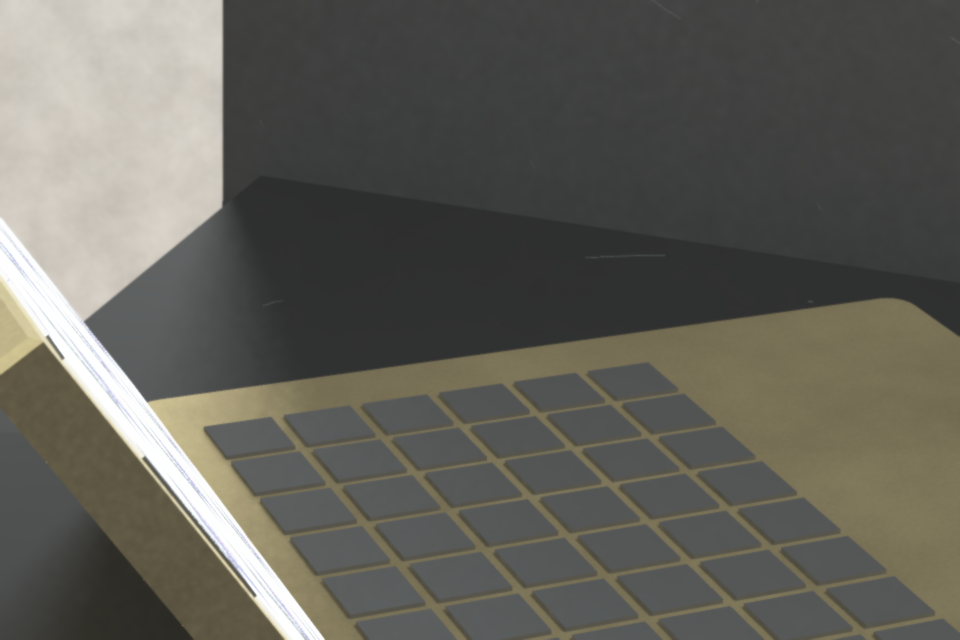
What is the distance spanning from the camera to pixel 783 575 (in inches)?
23.39

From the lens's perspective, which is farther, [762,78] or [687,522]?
[762,78]

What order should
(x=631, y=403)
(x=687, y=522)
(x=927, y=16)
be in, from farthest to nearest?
(x=927, y=16)
(x=631, y=403)
(x=687, y=522)

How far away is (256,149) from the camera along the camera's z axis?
0.834 m

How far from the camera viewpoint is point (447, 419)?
0.658 m

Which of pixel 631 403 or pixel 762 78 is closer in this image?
pixel 631 403

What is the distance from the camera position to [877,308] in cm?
73.0

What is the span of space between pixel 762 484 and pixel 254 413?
117 mm

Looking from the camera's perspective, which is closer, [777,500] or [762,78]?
[777,500]

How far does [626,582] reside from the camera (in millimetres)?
589

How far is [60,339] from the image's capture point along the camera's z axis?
0.357m

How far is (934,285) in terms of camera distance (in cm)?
77.7

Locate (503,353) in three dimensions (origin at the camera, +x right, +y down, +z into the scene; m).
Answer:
(0.006, 0.008, 0.696)

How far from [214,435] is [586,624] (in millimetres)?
114

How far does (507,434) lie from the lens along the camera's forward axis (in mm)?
652

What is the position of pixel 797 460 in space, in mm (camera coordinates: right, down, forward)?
(71, 31, 647)

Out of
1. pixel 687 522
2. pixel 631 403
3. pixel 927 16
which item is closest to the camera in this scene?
pixel 687 522

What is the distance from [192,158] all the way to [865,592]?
211.1 centimetres

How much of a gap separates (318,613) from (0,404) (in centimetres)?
27.0

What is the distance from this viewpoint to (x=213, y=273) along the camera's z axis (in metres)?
0.767

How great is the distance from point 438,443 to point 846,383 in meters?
0.105

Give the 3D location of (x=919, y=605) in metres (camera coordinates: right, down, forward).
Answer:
(0.088, 0.057, 0.584)

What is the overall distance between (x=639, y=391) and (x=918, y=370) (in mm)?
71
